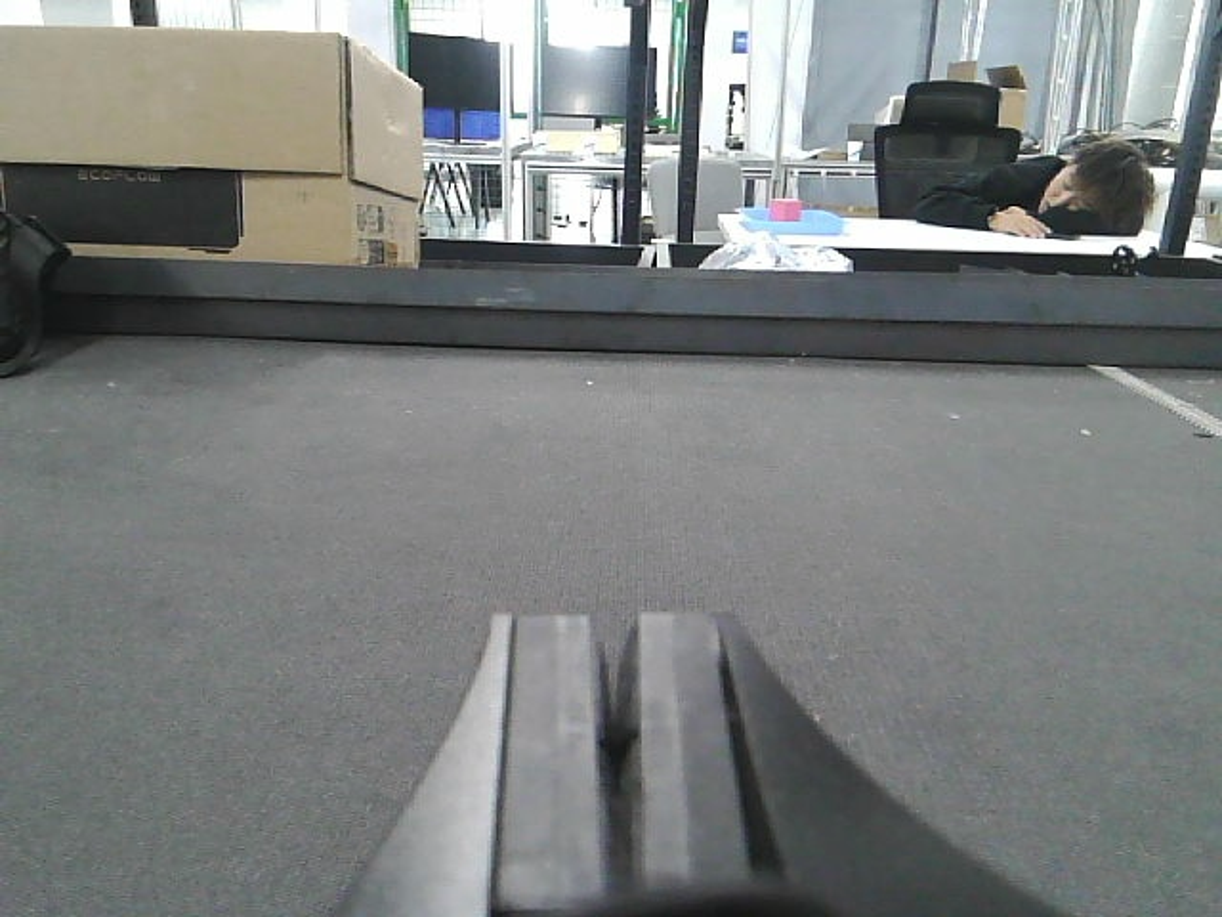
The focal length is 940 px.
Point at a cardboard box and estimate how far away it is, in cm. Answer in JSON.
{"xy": [193, 115], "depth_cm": 89.7}
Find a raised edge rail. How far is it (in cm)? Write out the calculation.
Location: (611, 308)
Endpoints: (635, 351), (638, 269)
Size in pixels = sqrt((638 - 635)^2 + (351 - 269)^2) = 82 px
True size ≈ 7.9 cm
Distance = focal length * true size / size in pixels = 940 * 7.9 / 82 = 90.6 cm
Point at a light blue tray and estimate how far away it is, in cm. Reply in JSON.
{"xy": [812, 224], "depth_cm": 215.3}
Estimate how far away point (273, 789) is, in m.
0.33
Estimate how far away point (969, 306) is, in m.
0.88
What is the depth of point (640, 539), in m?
0.53
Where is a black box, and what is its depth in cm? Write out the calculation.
Location: (121, 209)
Endpoints: (119, 242), (122, 166)
Size in pixels = sqrt((122 - 119)^2 + (242 - 166)^2) = 76 px
True size ≈ 7.3 cm
Distance = focal length * true size / size in pixels = 940 * 7.3 / 76 = 90.3 cm
